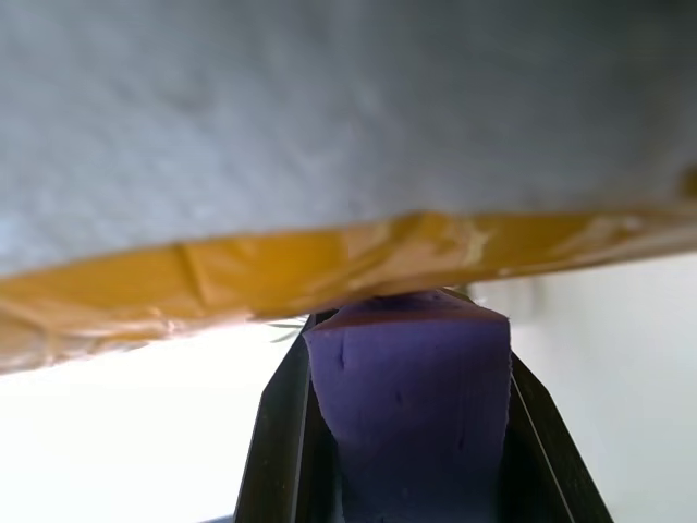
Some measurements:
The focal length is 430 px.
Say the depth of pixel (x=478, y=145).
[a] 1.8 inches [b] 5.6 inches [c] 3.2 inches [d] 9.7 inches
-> [c] 3.2 inches
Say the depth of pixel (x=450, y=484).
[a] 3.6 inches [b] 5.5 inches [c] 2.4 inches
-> [c] 2.4 inches
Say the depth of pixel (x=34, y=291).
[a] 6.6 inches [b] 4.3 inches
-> [b] 4.3 inches
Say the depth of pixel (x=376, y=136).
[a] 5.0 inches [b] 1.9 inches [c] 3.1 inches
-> [c] 3.1 inches
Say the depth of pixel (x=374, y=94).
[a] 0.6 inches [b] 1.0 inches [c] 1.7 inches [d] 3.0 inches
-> [d] 3.0 inches
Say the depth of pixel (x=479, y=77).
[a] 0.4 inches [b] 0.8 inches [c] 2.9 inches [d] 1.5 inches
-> [c] 2.9 inches
